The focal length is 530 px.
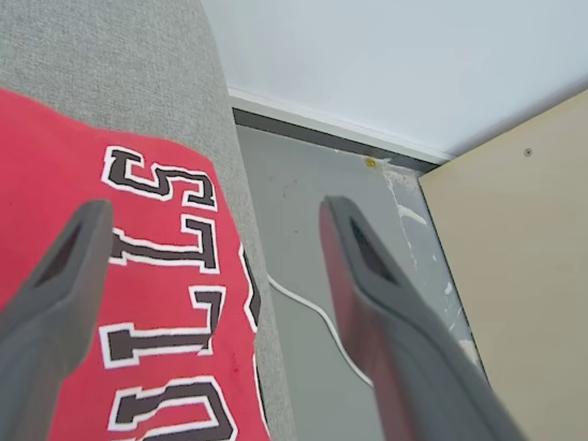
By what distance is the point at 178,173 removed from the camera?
23.2cm

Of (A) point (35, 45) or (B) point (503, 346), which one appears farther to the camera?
(B) point (503, 346)

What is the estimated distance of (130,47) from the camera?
27.5 cm

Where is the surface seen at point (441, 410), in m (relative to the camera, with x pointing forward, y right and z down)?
(0.071, 0.019, 0.024)

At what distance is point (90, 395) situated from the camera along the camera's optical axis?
15.4 centimetres

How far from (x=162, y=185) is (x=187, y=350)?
0.070m

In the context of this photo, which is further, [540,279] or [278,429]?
[540,279]

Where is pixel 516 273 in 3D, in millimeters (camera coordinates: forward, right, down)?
(917, 363, 85)

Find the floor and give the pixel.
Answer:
[296, 203]

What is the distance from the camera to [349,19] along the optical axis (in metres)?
0.644

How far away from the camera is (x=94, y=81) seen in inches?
9.64

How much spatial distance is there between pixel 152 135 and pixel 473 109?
0.758 m

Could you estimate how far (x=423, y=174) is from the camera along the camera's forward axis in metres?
1.090

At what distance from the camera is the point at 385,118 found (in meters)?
0.869

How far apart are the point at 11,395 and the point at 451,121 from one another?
3.045 ft

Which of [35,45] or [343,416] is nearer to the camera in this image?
[35,45]

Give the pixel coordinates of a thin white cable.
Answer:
[304, 303]

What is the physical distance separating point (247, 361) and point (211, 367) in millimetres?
22

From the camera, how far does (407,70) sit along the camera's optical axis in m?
0.762
